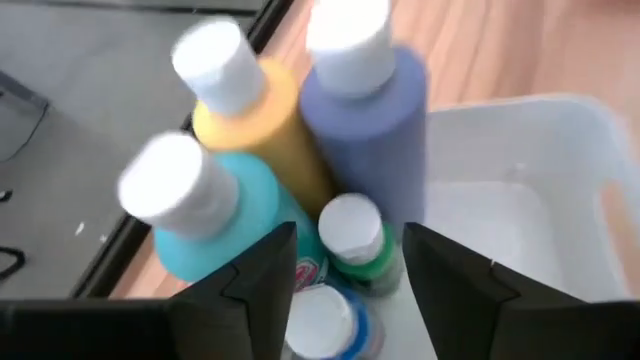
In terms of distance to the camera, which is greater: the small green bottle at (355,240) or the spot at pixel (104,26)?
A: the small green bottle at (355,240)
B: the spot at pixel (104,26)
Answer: B
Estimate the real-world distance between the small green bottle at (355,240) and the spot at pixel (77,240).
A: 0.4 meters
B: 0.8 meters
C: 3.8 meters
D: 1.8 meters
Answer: D
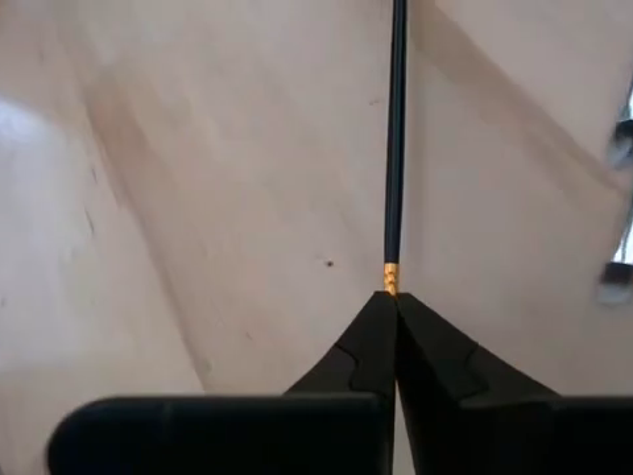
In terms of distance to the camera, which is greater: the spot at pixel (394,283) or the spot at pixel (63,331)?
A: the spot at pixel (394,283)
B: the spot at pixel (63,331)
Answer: B
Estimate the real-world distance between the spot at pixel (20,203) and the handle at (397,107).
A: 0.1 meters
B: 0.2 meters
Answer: B
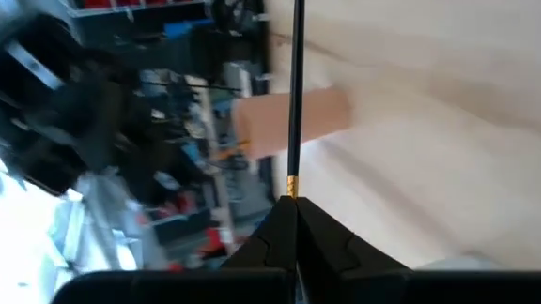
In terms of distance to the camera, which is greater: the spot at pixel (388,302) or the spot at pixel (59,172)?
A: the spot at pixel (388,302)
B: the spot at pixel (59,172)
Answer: B
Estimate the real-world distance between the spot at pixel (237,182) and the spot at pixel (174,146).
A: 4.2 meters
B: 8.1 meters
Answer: A
